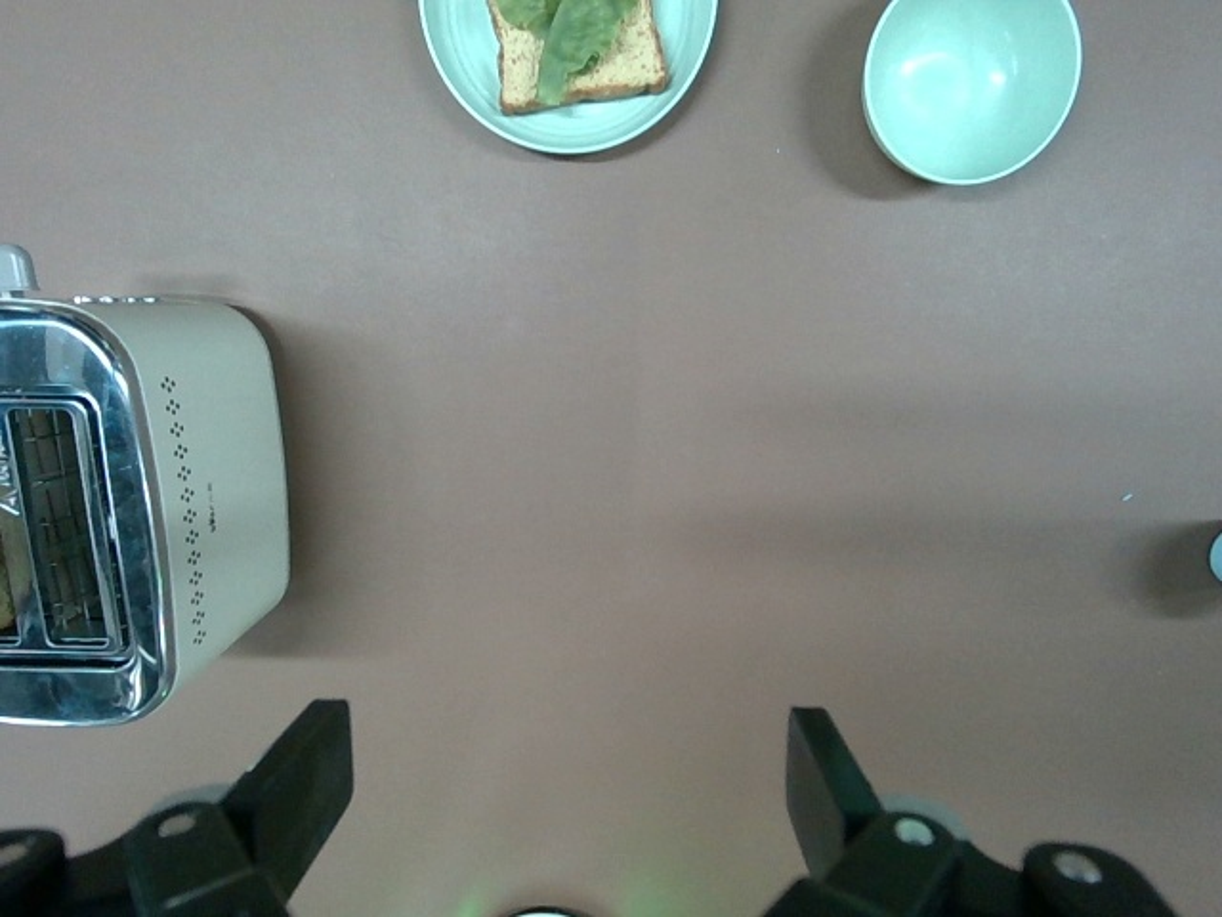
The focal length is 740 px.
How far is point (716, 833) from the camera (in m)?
0.651
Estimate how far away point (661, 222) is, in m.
0.539
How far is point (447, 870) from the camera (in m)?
0.666
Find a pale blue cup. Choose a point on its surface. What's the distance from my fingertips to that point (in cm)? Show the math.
Where the fingertips would meet: at (570, 746), depth: about 16.4 cm
Pale blue cup: at (969, 86), depth: about 50.3 cm
Ahead = object depth - fingertip depth = 50.3 - 16.4 = 33.9 cm
Right of the fingertips: about 25.2 cm
Down from the fingertips: about -32.3 cm
Total distance = sqrt(ahead^2 + right^2 + down^2) = sqrt(33.9^2 + 25.2^2 + (-32.3)^2) = 53.2 cm
